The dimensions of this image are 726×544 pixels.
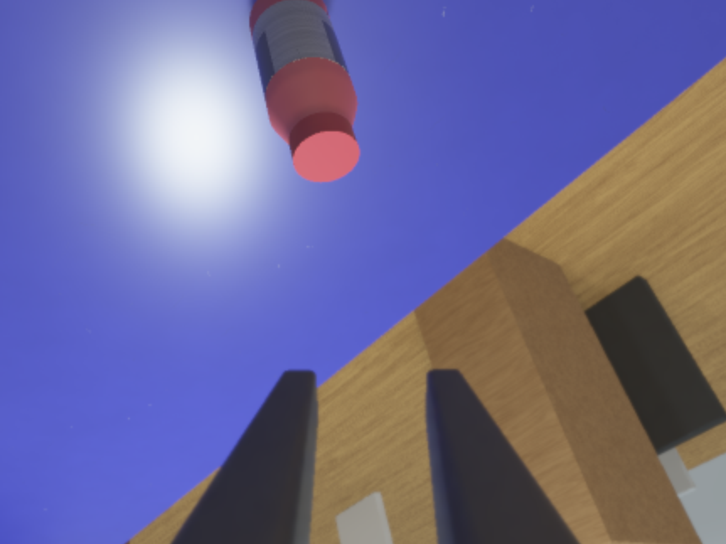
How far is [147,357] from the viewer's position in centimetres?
58.7

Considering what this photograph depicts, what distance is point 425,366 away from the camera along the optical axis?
2.61 m

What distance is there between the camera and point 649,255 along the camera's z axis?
2336mm

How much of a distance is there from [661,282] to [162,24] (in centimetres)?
245.1

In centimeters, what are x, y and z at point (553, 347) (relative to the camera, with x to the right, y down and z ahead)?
(50.4, 20.1, 183.2)

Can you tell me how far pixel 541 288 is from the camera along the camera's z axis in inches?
79.74

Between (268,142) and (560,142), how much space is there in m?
0.21

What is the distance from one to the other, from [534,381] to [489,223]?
1.23 metres

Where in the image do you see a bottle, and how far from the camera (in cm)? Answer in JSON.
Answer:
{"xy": [305, 81], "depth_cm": 30.4}

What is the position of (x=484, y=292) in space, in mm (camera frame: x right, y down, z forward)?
(332, 55, 1884)

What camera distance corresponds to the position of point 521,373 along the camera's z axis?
1.72 metres

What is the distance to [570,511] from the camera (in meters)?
1.53

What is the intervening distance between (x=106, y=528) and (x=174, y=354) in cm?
40.5

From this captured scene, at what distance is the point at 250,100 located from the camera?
402mm

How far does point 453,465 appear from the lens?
0.373 ft
